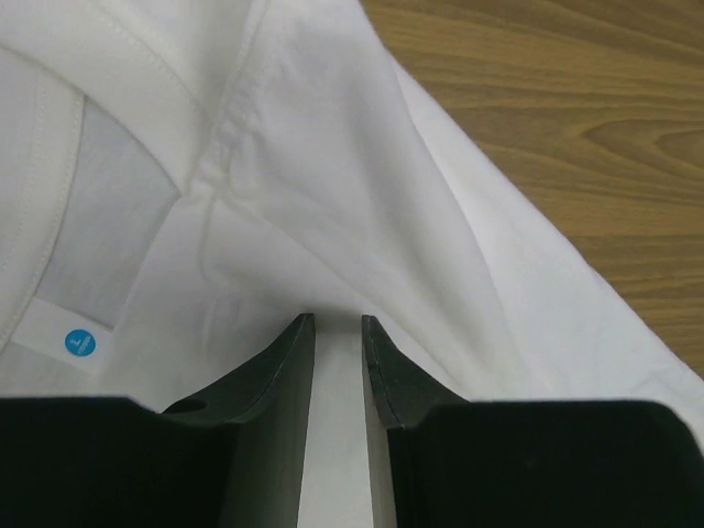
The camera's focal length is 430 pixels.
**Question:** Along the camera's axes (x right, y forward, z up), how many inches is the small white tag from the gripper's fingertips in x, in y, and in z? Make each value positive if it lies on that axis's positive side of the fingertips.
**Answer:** (-3.3, -0.8, 0.0)

